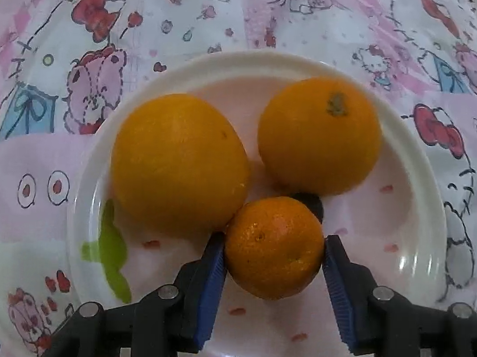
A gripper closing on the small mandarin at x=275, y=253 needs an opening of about 4.0 cm.
